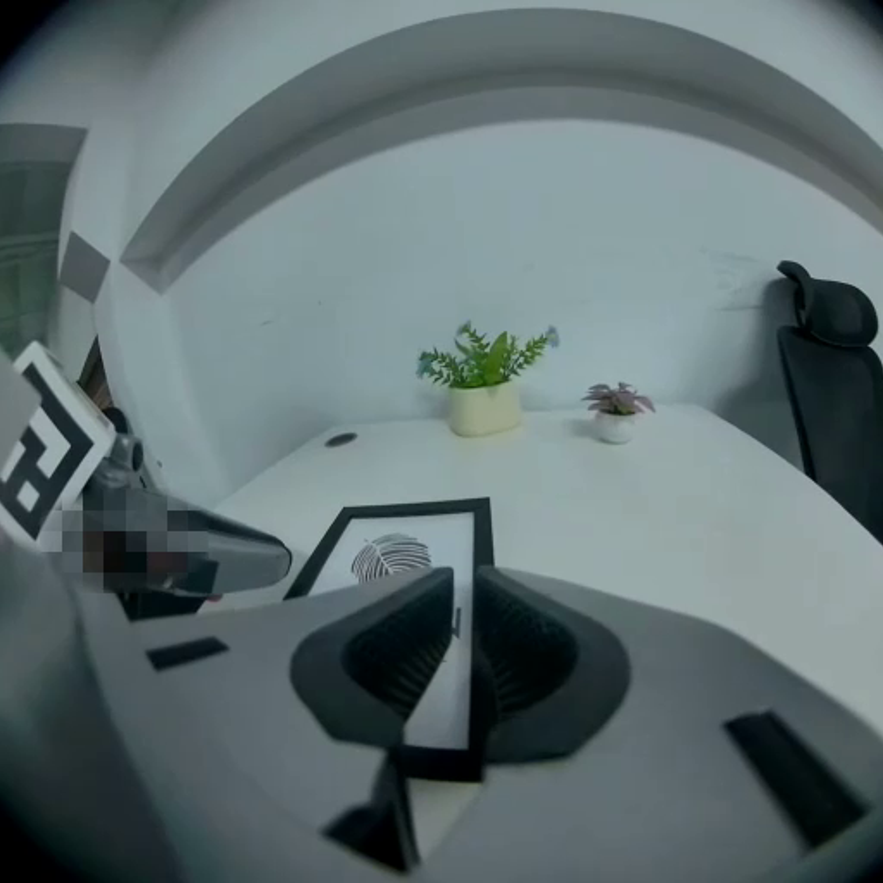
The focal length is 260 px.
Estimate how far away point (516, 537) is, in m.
0.212
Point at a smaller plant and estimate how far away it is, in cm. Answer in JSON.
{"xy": [621, 402], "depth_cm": 30.5}
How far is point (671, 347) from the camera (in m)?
0.417
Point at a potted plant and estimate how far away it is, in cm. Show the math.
Pixel: (483, 402)
Edges: (484, 432), (488, 338)
Size in pixels = sqrt((488 - 484)**2 + (432 - 338)**2) = 94 px
Physical size ~ 15.8 cm
Distance = focal length * physical size / size in pixels = 260 * 15.8 / 94 = 43.7 cm
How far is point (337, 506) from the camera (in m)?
0.287
